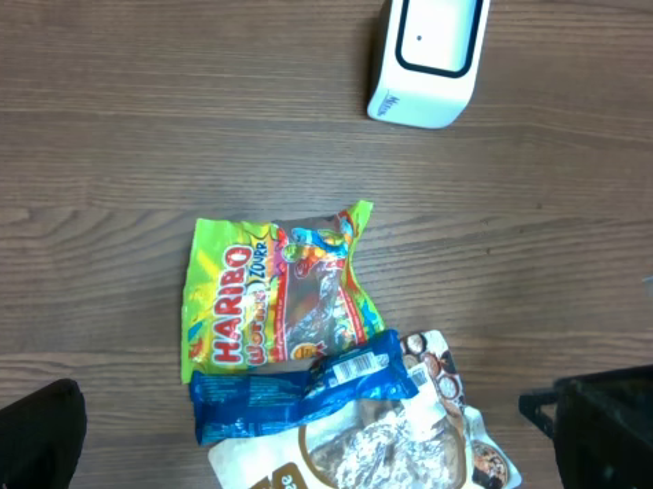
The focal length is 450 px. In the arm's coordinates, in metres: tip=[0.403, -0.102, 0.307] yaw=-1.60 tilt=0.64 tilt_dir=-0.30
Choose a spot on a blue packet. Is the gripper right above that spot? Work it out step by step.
Blue packet: pixel (249, 405)
Where the gripper would land: (244, 341)
Error right in the image ≈ 0.005 m
Error up in the image ≈ -0.051 m
Image right, in the arm's axes = (cos(yaw), sin(yaw)) = (cos(-1.60), sin(-1.60)) = (-0.029, -1.000)
Image up, in the arm's axes = (-sin(yaw), cos(yaw)) = (1.000, -0.029)
Move = error right × image right + error up × image up = 0.005 × (-0.029, -1.000) + (-0.051) × (1.000, -0.029) = (-0.051, -0.004) m
Target = tip + move = (0.403, -0.102) + (-0.051, -0.004) = (0.352, -0.106) m
Length of the move = √((-0.051)² + (-0.004)²) = 0.051 m
Lined up (within 0.02 m)? 0.051 ≥ 0.02, so no
